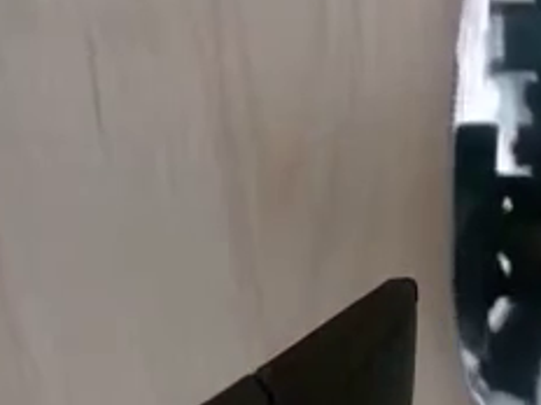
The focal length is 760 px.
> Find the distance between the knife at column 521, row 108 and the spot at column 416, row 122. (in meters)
0.017
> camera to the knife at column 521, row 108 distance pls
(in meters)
0.107
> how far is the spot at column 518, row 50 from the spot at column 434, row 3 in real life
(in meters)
0.015
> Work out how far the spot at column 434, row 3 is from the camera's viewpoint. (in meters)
0.112
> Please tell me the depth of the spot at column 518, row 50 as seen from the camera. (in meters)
0.106
